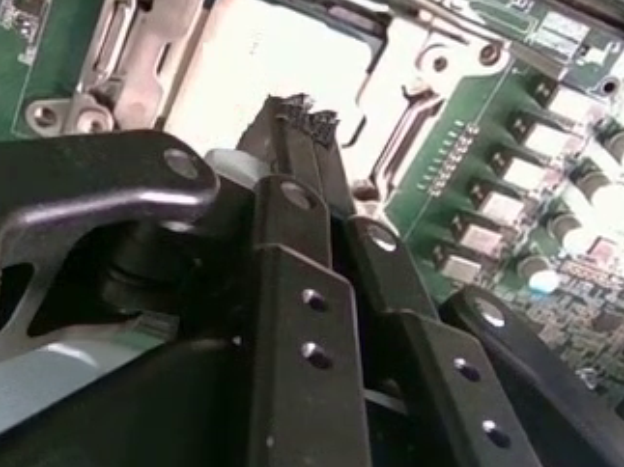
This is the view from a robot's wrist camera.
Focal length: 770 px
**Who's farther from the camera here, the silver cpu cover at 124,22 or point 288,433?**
the silver cpu cover at 124,22

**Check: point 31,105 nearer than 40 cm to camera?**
yes

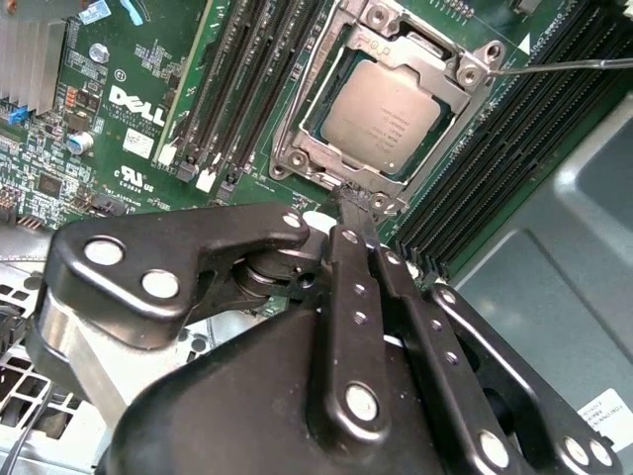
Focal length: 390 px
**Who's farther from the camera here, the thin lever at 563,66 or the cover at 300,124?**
the cover

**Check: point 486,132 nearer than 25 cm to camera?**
yes

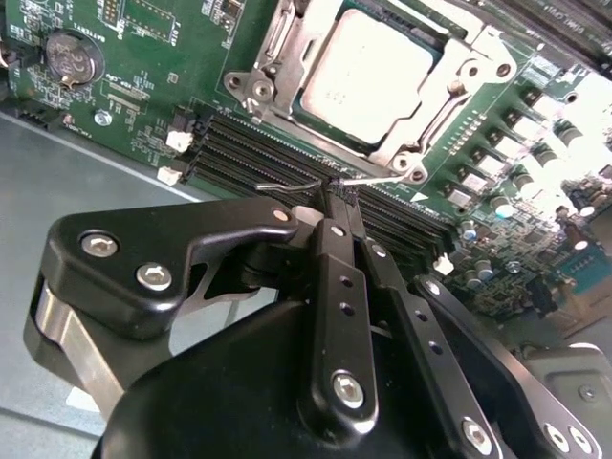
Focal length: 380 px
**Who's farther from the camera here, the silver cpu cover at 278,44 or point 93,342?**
the silver cpu cover at 278,44

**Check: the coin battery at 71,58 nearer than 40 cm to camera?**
yes

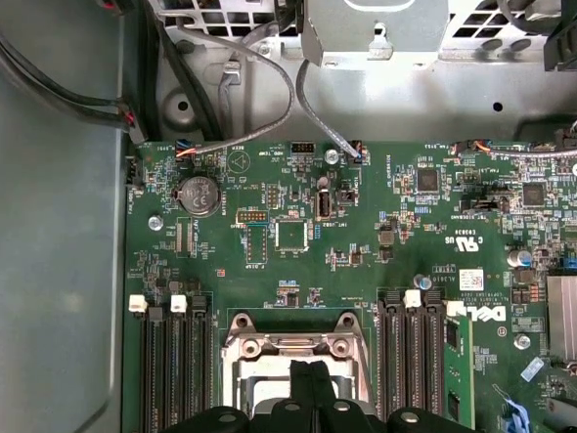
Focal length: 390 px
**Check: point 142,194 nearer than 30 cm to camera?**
yes

